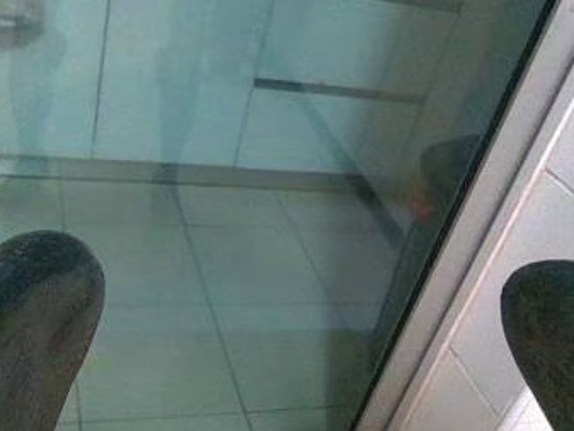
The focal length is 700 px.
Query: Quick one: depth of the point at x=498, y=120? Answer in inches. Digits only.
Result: 29.4
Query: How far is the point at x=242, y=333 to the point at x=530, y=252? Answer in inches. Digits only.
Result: 13.7
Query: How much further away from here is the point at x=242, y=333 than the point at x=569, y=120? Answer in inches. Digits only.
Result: 5.8
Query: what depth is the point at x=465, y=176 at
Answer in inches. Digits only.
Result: 31.0
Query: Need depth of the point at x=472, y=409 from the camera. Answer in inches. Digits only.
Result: 33.6
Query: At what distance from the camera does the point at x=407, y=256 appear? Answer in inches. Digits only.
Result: 33.2
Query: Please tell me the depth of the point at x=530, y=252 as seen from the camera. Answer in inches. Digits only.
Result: 29.9
